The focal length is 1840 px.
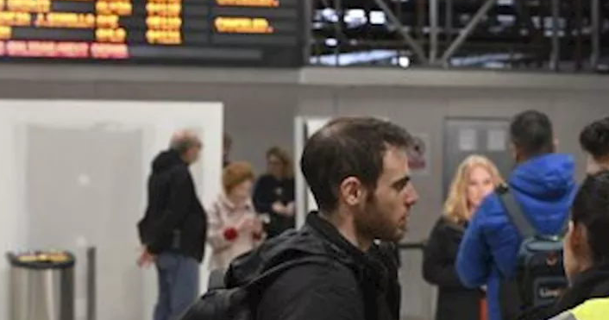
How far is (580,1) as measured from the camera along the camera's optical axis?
18175 millimetres

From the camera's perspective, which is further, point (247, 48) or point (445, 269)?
point (247, 48)

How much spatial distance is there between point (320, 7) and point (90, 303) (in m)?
6.15

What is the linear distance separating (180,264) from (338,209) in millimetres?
9169

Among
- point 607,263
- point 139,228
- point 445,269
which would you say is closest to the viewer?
point 607,263

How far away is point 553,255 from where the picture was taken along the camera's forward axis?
6256mm

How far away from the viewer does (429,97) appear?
55.2ft

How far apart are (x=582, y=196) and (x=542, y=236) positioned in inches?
140

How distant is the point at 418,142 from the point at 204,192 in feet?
11.8

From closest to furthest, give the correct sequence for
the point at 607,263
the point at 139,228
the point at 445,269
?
the point at 607,263
the point at 445,269
the point at 139,228

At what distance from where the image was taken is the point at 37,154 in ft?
43.2

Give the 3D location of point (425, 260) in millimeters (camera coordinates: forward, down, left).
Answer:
(8509, 463, -561)

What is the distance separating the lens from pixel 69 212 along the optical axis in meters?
13.2

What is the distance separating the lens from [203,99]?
1637 cm

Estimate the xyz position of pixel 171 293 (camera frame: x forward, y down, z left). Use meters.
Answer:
(12.59, 0.91, 0.91)

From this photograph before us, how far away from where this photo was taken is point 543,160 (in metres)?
7.02

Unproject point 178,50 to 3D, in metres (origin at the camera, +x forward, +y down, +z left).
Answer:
(14.06, -0.83, 0.95)

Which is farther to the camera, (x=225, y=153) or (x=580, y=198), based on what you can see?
(x=225, y=153)

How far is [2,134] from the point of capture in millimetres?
13136

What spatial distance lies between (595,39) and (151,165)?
19.5 feet

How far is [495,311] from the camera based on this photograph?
23.6ft

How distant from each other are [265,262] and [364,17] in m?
15.0

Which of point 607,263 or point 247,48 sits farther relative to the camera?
point 247,48
